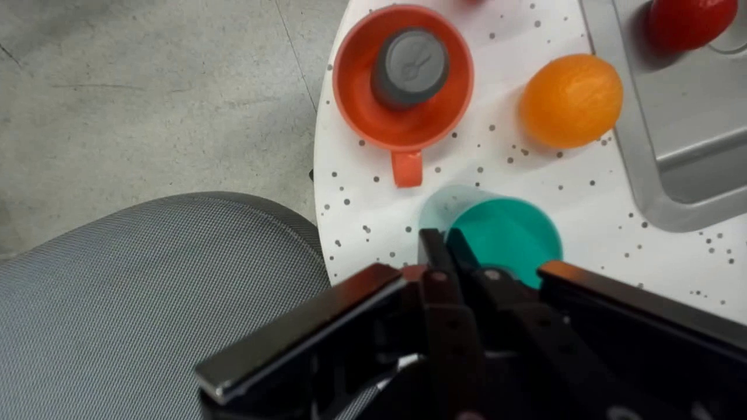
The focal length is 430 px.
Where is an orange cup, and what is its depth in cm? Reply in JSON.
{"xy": [405, 130], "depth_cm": 20.7}
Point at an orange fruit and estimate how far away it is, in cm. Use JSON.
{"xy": [572, 98], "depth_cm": 18.1}
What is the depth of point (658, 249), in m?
0.230
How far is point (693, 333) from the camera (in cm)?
9.0
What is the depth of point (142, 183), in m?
0.796
